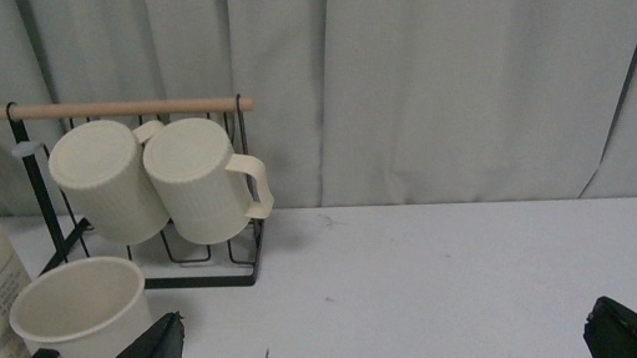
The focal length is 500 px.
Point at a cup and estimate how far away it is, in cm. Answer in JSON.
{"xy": [192, 164], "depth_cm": 41.6}
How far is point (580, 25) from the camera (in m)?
0.494
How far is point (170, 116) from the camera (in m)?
0.496
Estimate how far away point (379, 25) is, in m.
0.488
